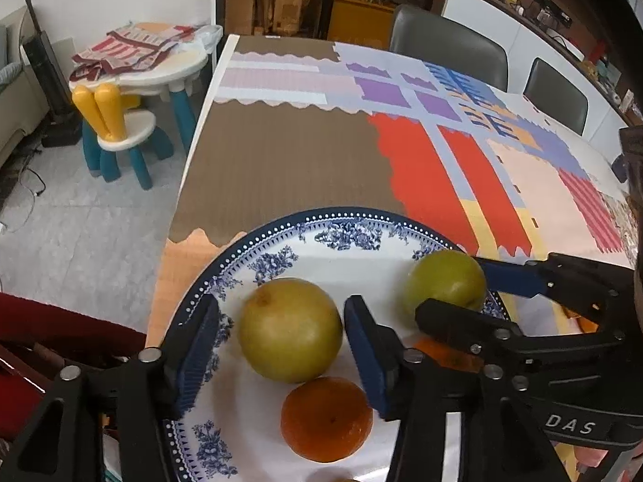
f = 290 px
- the yellow-green fruit at (x=288, y=326) how wide
I need it in mm.
- About 41 mm.
